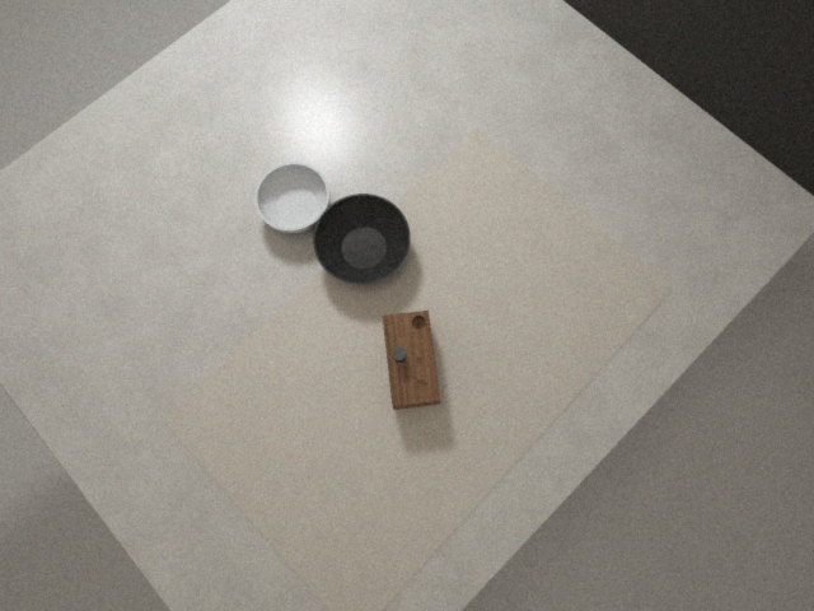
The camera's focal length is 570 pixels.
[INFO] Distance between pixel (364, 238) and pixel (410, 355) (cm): 21.2
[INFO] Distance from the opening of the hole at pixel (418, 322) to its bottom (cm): 1.3
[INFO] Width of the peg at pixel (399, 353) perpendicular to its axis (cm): 1.8
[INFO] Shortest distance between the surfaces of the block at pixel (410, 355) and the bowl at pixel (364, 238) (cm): 5.3
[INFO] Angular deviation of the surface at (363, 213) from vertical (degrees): 45
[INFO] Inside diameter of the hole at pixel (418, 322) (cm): 2.0
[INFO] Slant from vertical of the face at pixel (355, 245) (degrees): 90
